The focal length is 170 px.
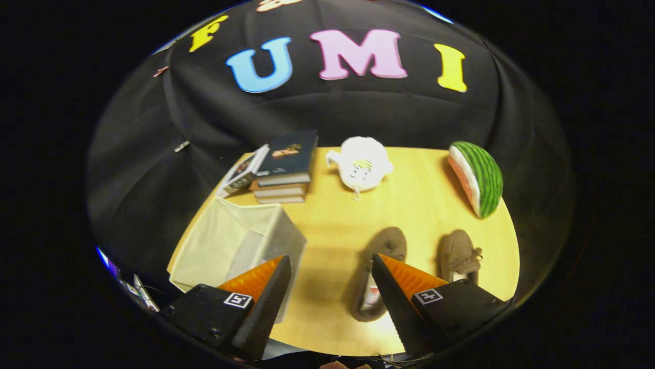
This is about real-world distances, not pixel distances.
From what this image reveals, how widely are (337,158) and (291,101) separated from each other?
0.433 metres

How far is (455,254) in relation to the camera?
0.242 m

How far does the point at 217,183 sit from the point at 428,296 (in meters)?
1.203

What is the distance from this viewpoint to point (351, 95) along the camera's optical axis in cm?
59.5

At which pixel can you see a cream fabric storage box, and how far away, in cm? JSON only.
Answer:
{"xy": [230, 246], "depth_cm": 36.4}

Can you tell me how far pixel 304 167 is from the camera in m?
0.430

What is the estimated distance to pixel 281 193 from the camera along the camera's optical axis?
0.472 m

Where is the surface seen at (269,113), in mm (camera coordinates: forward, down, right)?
(686, -429, -298)

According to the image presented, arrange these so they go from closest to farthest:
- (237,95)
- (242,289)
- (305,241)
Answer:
(242,289)
(305,241)
(237,95)

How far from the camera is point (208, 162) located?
0.880m

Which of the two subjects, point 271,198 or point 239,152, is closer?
point 271,198

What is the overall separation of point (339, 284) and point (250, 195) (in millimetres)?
448

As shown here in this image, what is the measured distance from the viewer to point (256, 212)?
0.978ft

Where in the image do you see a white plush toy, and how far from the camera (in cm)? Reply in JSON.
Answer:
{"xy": [361, 165], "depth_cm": 44.5}

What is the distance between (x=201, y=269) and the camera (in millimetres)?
260

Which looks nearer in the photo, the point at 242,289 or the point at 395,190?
the point at 242,289

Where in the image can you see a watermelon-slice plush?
(478, 177)

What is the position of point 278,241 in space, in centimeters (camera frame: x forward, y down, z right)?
(25.1, 9.2, -8.7)

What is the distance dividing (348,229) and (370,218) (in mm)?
66

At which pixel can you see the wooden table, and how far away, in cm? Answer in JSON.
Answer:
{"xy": [410, 205], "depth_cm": 42.7}

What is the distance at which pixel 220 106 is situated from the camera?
25.18 inches
